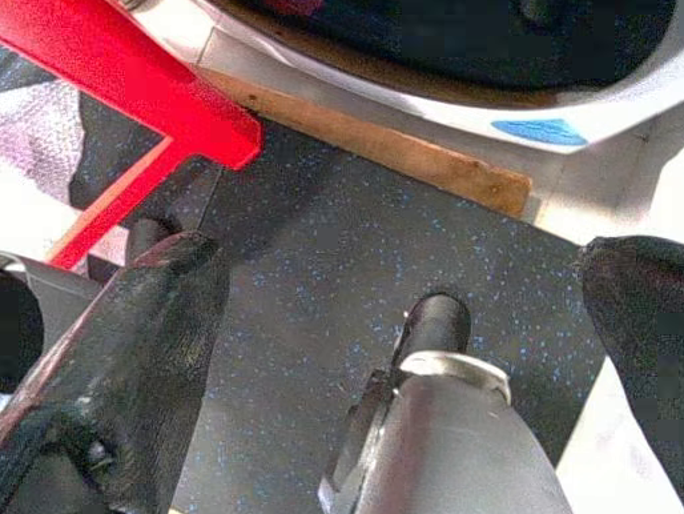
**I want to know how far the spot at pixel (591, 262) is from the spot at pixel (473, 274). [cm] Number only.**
51.7

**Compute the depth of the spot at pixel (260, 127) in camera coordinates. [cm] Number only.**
63.0

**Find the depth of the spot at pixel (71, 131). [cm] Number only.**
67.3

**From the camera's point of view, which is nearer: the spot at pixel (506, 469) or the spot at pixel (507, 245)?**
spot at pixel (506, 469)

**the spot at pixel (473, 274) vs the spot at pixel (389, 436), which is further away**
spot at pixel (473, 274)

